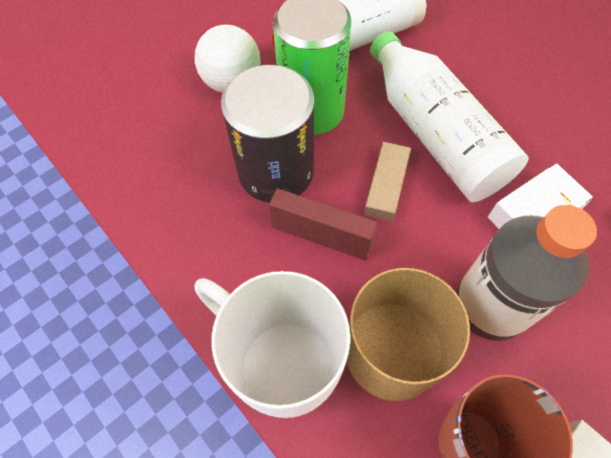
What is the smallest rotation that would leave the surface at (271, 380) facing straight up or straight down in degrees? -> about 0 degrees
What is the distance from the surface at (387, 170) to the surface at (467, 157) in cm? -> about 7.3 cm
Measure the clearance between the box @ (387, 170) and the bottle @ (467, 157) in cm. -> about 1.2 cm
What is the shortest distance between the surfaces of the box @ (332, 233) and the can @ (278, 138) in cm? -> about 0.8 cm
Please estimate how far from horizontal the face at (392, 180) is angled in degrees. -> about 0 degrees
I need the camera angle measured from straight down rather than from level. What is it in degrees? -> about 27 degrees
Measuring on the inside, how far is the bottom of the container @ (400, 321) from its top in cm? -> about 7.6 cm
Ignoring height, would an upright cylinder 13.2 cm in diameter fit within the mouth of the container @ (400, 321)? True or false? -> false
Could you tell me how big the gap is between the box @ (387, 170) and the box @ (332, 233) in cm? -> about 2.6 cm
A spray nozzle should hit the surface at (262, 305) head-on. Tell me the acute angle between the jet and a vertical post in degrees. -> about 87 degrees
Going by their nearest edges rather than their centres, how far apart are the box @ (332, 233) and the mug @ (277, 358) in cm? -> about 7.2 cm
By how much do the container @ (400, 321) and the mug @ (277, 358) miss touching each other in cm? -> about 0.4 cm
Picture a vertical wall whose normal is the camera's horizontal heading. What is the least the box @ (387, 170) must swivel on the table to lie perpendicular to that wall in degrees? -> about 18 degrees
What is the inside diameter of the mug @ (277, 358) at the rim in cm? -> about 8.3 cm
